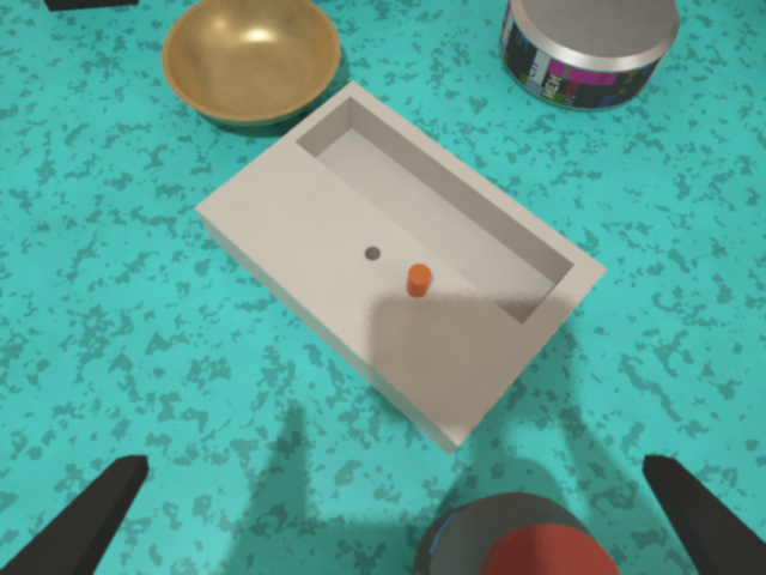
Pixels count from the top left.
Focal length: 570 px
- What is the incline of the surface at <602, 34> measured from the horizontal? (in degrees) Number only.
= 0
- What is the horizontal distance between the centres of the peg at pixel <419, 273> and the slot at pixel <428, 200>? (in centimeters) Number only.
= 4.1
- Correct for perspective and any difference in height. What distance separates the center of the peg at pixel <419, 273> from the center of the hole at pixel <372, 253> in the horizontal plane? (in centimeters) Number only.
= 2.3
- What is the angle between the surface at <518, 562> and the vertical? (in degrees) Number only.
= 90
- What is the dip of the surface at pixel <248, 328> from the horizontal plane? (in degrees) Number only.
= 0
